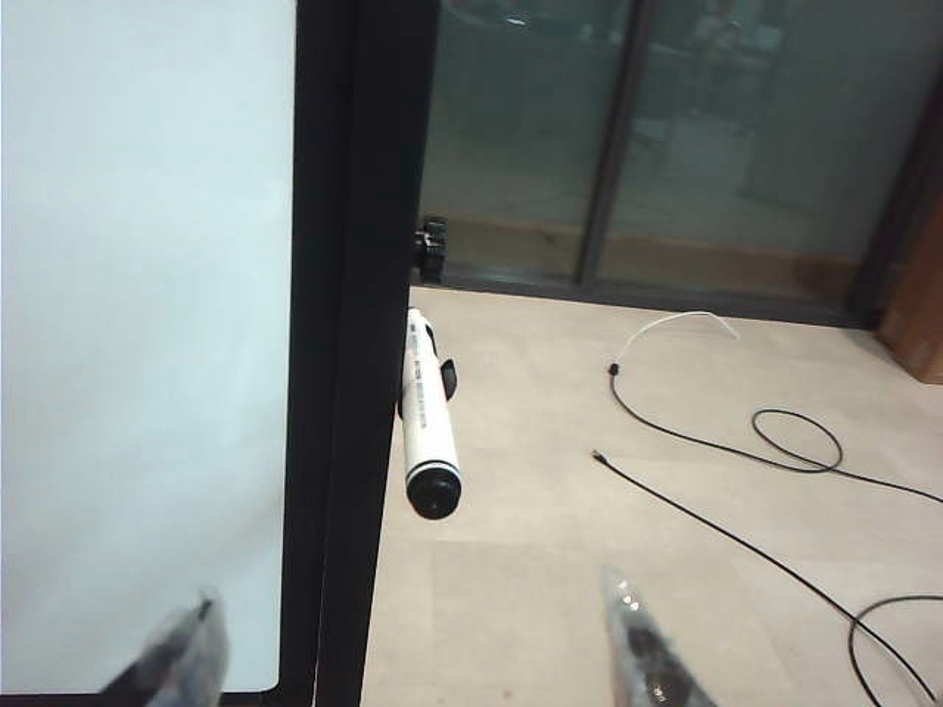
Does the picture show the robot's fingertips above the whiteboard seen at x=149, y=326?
no

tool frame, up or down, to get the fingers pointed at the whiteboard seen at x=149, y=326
down

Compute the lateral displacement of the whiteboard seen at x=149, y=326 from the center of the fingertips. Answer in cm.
9.8 left

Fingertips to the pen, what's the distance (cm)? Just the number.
11.0

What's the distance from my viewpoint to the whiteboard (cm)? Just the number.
21.2

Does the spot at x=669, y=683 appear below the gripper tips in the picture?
yes

